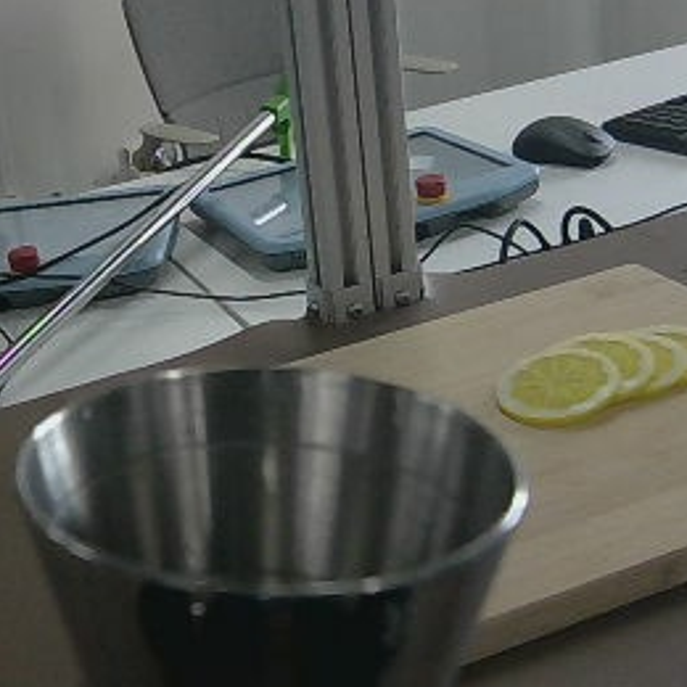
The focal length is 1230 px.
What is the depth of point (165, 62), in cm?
225.2
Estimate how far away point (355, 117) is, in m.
0.708
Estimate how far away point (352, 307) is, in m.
0.739
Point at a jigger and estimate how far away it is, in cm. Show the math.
Position in the image: (249, 632)
Opposite edges: (62, 613), (476, 613)
Span in pixels = 476 - 62 = 414 px
True span ≈ 7.2 cm
Depth = focal length * true span / span in pixels = 1230 * 7.2 / 414 = 21.4 cm
